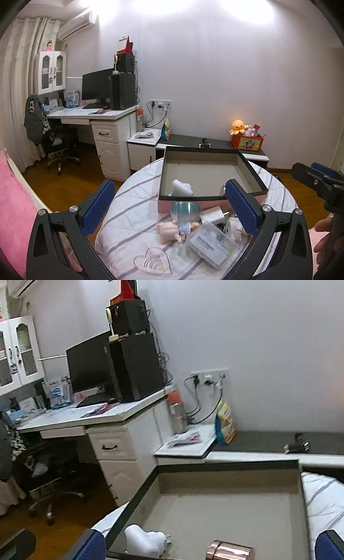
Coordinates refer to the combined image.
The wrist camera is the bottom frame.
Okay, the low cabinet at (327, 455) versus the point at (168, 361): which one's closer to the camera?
the low cabinet at (327, 455)
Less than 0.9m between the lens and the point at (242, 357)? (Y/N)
N
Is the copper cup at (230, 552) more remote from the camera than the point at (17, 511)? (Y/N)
N
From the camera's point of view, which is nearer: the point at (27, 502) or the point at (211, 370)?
the point at (211, 370)
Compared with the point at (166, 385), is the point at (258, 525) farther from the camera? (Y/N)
N
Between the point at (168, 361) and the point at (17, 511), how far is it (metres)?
1.95m
